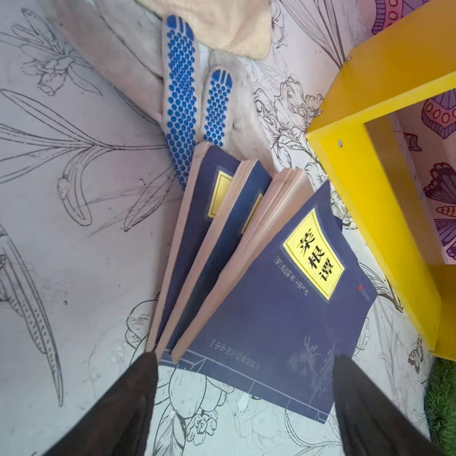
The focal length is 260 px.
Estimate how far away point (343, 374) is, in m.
0.086
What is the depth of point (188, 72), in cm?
17.6
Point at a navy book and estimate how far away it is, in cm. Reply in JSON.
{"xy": [287, 320], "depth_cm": 18.8}
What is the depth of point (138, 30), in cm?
16.5
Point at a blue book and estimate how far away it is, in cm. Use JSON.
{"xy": [252, 179], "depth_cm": 16.9}
